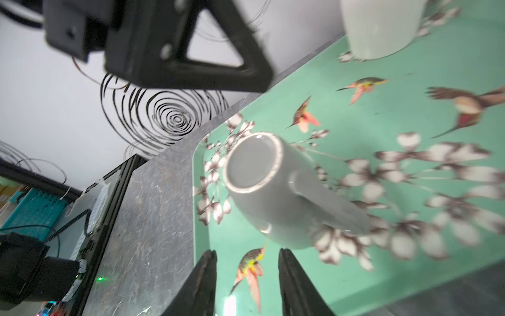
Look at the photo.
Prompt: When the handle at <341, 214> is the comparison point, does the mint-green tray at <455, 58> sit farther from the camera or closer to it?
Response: Farther

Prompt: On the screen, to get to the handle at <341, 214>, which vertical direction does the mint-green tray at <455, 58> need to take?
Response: Down

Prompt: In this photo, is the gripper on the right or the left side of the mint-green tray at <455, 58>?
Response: Left

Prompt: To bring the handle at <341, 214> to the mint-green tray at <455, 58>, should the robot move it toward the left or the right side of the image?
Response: Right

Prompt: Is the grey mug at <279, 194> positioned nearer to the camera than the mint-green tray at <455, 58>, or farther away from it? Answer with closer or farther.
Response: Closer

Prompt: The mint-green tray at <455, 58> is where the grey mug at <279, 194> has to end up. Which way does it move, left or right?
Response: Right

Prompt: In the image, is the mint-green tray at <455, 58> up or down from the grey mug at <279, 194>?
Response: Up

